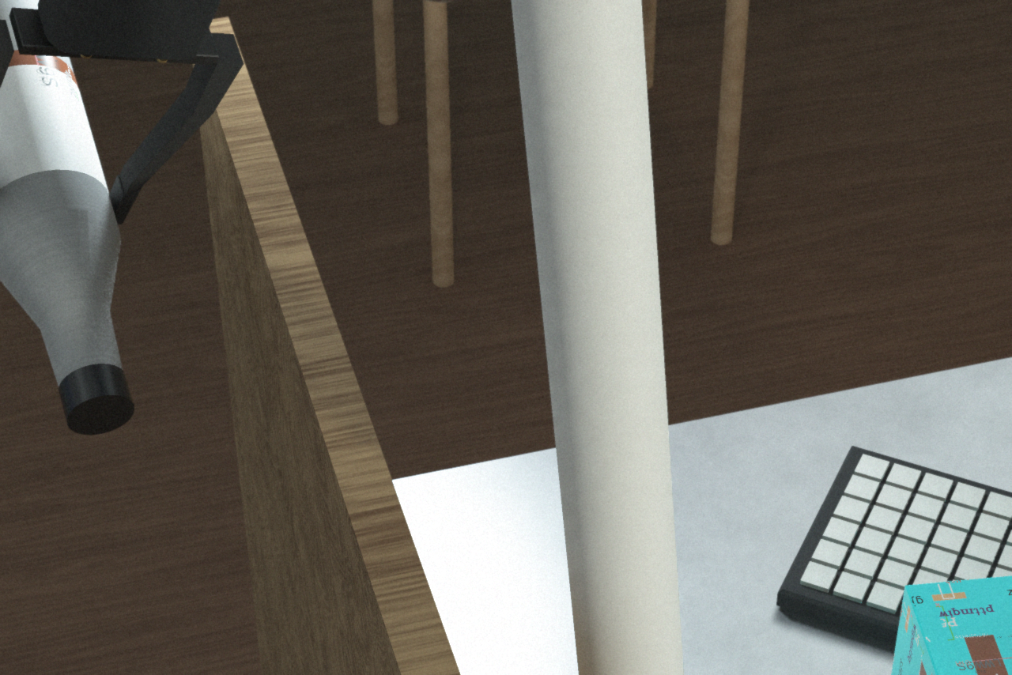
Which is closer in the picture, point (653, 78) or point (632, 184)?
point (632, 184)

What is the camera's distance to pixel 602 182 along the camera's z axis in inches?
27.86

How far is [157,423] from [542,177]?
82.49 inches

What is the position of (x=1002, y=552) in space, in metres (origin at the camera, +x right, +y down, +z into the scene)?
(0.276, 0.120, 1.257)

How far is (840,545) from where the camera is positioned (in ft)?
4.140

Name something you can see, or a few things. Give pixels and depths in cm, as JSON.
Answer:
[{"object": "bottle", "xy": [60, 234], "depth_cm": 101.3}]

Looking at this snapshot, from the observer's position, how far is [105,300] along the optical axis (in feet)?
3.338

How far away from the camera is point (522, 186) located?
3.123 meters

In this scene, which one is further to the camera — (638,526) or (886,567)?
(886,567)

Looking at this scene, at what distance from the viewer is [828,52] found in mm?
3375

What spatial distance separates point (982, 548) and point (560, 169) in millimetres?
629

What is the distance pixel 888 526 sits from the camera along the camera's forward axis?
4.178ft

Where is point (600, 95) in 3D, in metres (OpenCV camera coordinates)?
(0.029, -0.074, 0.690)

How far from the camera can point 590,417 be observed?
76.1cm

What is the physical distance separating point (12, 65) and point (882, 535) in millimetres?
543

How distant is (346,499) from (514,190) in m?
2.276

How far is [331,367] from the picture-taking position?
2.997 ft
